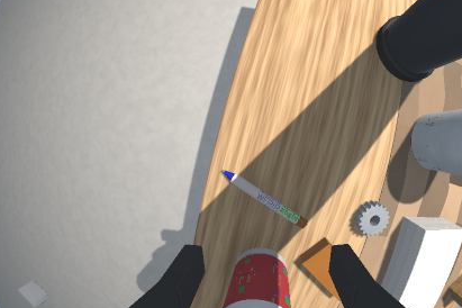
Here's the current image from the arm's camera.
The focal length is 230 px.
How should I move, left or right, to get my gripper in line with the gear?
Answer:
right
Test item: indicate whether the box located at (422,262) is located left or right of the gripper.
Answer:
right
What translation of the gripper, in its own frame, lands the fingertips on the can?
Answer:
right by 7.1 in; up by 2.1 in; forward by 2.8 in
From the tips of the fingers, how far forward along the approach axis is the marker?
Answer:
6.4 in
How far is the box located at (422,262) displaced vertically from the end effector's aim, in the end effector frame?
Answer:
down by 3.7 in
Measure the sideways offset of the block located at (319,264) from the jaws.
Answer:
right by 2.5 in
tell me up or down in the wrist image to point at the block located at (319,264)
Answer:
down
Measured only along the gripper's pointing direction, how far away from the fingertips is the block located at (319,264)?
Answer:
5.8 in
